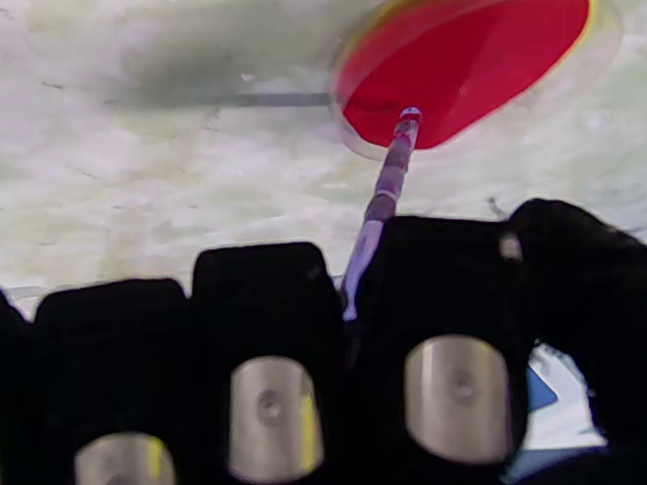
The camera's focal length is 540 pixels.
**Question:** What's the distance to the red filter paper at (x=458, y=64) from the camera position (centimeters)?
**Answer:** 16.4 centimeters.

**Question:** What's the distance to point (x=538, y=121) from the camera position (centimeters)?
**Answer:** 23.8 centimeters.

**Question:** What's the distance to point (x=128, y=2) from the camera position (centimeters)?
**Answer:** 12.0 centimeters.

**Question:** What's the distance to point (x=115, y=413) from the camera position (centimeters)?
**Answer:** 7.4 centimeters.

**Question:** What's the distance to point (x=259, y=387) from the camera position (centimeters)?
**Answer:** 8.0 centimeters.

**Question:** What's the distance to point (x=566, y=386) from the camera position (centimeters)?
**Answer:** 46.3 centimeters.

